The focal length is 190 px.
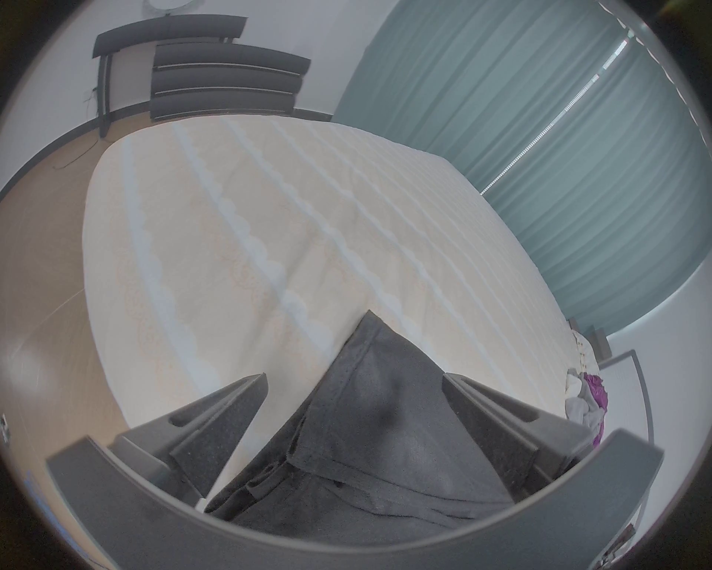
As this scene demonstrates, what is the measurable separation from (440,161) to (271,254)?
1.098 metres

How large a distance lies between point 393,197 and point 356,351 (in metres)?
0.264

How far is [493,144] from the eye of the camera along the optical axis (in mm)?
974

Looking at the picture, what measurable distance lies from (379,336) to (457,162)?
1.622 m

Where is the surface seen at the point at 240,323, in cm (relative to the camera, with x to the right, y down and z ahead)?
(-7.8, 2.6, 11.6)

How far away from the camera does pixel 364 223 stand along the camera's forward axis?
0.227 metres

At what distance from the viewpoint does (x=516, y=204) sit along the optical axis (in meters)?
1.065

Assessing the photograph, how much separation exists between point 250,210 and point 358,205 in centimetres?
13.6

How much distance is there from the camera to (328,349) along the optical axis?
138 mm

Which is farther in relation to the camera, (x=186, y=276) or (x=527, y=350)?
(x=527, y=350)

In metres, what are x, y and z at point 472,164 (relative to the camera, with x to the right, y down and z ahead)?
(0.865, -0.898, 1.138)

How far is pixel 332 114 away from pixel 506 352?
240.9 centimetres

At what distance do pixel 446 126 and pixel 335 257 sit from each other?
1660 mm

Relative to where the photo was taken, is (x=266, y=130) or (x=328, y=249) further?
(x=266, y=130)

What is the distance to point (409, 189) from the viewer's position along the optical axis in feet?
1.202

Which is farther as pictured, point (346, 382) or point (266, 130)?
point (266, 130)

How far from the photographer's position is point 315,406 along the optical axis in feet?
0.349

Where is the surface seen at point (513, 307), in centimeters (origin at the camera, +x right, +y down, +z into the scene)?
(35.6, 4.9, 35.6)

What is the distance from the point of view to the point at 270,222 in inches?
6.39

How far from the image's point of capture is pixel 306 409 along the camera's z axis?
0.107 m

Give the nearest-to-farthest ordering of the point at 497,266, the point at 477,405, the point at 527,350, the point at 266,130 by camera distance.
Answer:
the point at 477,405 → the point at 266,130 → the point at 527,350 → the point at 497,266

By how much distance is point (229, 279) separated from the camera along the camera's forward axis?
0.123 m

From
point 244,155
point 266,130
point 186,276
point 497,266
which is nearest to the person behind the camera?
point 186,276
